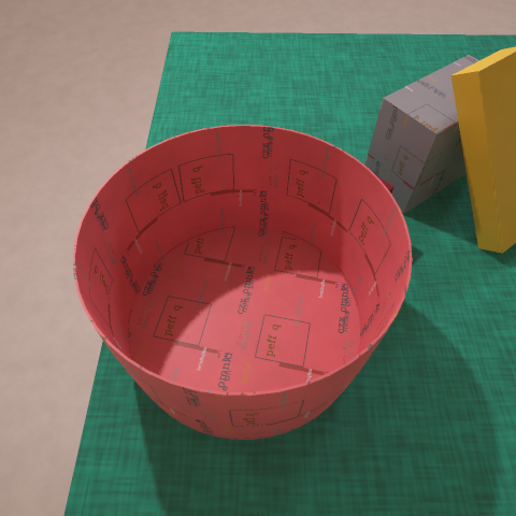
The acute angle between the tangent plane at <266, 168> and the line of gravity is 3 deg.
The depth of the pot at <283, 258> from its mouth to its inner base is 13.0 cm.
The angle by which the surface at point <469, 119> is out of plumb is 0 deg.
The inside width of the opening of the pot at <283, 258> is 23.0 cm.
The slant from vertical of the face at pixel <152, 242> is 5 deg.
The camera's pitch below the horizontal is 55 deg.
